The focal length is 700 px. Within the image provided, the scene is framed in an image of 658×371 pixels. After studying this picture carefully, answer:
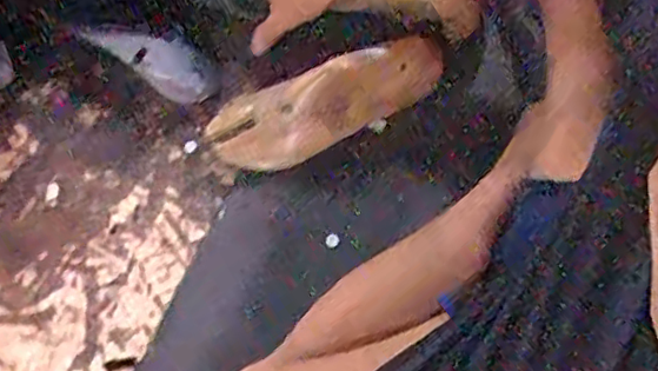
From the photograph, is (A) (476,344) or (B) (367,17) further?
(B) (367,17)

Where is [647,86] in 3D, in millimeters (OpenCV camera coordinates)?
(228, -71, 501)

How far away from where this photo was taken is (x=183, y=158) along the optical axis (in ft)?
2.37

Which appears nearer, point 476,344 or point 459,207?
point 476,344

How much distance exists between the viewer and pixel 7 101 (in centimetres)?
72.0

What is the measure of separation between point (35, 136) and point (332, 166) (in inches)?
12.72

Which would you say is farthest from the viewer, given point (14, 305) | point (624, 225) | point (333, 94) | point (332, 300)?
point (14, 305)

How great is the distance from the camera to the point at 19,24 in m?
0.71

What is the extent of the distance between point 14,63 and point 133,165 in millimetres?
162

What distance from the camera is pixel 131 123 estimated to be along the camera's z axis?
28.89 inches

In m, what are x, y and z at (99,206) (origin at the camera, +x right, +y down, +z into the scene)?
(-0.239, 0.022, 0.725)

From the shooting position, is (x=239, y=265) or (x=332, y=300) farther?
(x=239, y=265)

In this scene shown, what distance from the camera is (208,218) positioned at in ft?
2.29

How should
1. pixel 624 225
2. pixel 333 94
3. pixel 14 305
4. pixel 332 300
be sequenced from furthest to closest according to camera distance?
1. pixel 14 305
2. pixel 333 94
3. pixel 332 300
4. pixel 624 225

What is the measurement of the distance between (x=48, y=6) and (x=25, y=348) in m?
0.35

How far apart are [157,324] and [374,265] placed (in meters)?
0.24

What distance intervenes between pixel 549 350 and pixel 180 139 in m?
0.42

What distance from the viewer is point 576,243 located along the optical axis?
505 millimetres

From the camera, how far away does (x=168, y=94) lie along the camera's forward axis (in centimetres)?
71.8

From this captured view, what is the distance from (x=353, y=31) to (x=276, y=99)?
9.9 cm

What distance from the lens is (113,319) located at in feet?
2.25

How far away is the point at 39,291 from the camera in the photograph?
70.6 centimetres

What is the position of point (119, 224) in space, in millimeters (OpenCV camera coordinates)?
(-215, 40, 717)
